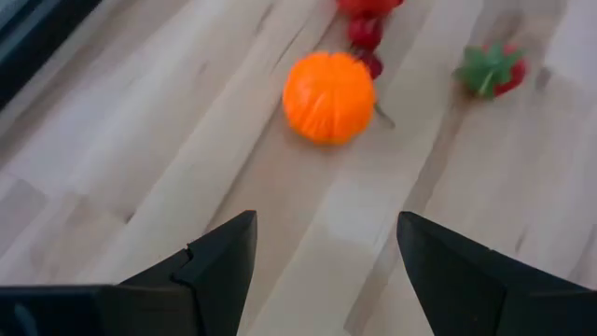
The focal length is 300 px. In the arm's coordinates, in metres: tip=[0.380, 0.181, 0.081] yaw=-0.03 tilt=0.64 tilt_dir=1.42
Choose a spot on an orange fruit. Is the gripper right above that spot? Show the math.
Orange fruit: at (328, 96)
Going straight down, the gripper lands at: (308, 237)
Error right in the picture ≈ 0.006 m
Error up in the picture ≈ 0.067 m
Picture right, in the arm's axes = (cos(yaw), sin(yaw)) = (cos(-0.03), sin(-0.03)) = (1.000, -0.030)
Picture up, in the arm's axes = (-sin(yaw), cos(yaw)) = (0.030, 1.000)
Move = error right × picture right + error up × picture up = 0.006 × (1.000, -0.030) + 0.067 × (0.030, 1.000) = (0.008, 0.067) m
Goal = tip + move = (0.380, 0.181) + (0.008, 0.067) = (0.388, 0.248) m
Distance to move = √(0.008² + 0.067²) = 0.067 m
Lined up (within 0.02 m)? 0.067 ≥ 0.02, so no
